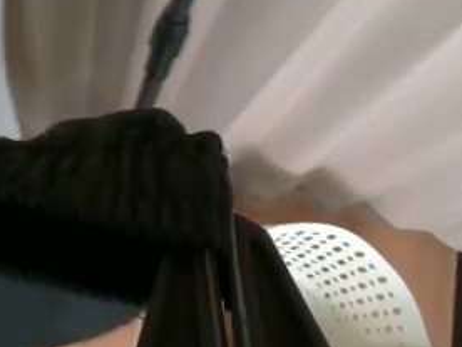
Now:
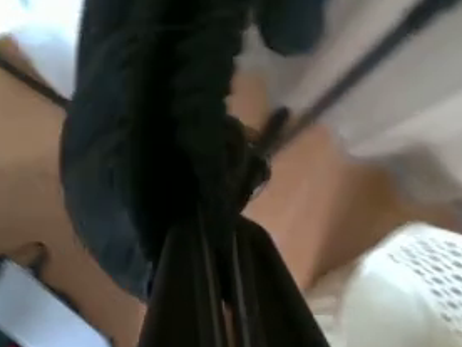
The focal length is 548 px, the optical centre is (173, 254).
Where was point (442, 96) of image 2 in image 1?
[239, 108]
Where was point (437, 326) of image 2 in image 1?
[321, 304]
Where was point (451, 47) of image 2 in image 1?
[228, 65]
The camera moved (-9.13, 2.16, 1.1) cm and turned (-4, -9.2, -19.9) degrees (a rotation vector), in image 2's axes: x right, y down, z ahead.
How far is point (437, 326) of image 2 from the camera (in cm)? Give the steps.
In image 1: (321, 304)
Lens distortion: small
Corrected for the turn = (321, 304) rotated by (4, 9.2, 19.9) degrees = (396, 333)
Parallax in x = 396 − 437 = -41 px
Pixels from centre = 396 − 173 = 223 px
Depth = (focal length × move right − pixels from centre × move ahead) ÷ parallax = (548 × (-9.13) − 223 × 1.1) ÷ (-41) = (-5003.24 − 245.3) ÷ (-41) = -5248.54 ÷ (-41) = 128.0 cm
